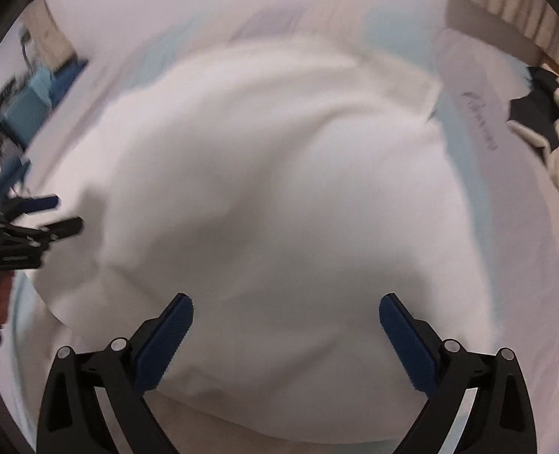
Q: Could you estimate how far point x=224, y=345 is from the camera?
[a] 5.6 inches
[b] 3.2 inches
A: [a] 5.6 inches
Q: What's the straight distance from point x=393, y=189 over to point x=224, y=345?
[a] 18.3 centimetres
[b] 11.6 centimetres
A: [a] 18.3 centimetres
